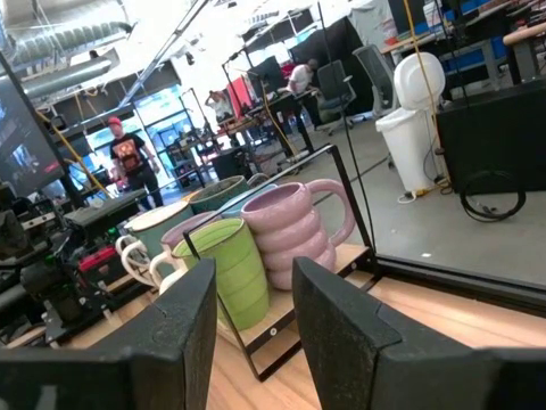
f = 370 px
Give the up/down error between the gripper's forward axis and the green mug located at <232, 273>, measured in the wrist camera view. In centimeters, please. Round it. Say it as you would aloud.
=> down by fourteen centimetres
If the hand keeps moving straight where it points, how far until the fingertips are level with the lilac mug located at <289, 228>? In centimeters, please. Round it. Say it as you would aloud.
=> twenty-seven centimetres
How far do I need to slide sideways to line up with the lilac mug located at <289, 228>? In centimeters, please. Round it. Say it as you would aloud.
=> right by six centimetres
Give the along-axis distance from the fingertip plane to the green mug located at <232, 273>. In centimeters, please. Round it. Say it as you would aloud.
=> twenty-two centimetres
